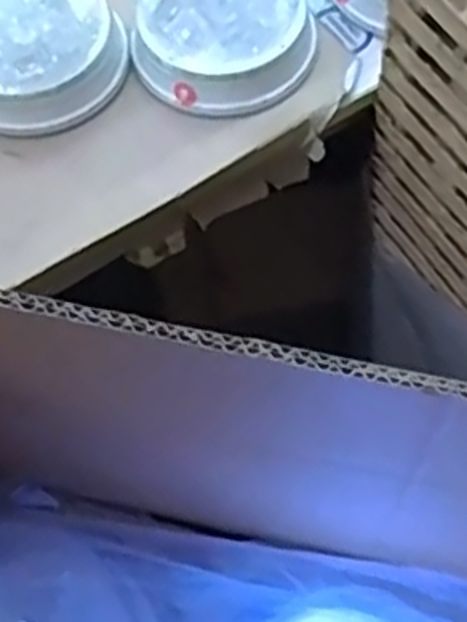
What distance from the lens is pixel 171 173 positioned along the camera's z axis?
0.72 meters

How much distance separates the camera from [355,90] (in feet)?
2.45

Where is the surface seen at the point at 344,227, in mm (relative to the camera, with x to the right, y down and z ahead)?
(117, -87, 948)

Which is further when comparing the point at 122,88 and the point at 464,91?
the point at 122,88

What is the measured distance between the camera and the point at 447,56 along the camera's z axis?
639 mm

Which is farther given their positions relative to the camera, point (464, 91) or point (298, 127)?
point (298, 127)

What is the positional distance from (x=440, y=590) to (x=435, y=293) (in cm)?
37.6

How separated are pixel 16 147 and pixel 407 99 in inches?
12.53

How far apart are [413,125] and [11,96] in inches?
12.73

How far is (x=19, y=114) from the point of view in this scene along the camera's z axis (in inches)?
29.13

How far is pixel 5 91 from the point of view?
0.73 meters

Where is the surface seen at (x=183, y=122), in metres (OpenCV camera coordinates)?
(-0.041, -0.153, 0.739)

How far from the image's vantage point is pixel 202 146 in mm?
732

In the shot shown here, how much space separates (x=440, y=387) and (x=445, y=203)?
1.552 ft

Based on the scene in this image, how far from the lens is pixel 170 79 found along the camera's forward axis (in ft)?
2.39

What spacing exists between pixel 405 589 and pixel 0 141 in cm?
47.5

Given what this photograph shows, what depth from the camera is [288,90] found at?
0.74 meters

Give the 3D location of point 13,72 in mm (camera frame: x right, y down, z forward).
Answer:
(-176, -191, 738)

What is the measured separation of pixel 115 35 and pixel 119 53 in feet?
0.05

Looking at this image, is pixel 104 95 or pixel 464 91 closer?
pixel 464 91

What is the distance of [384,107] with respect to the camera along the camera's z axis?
0.76m
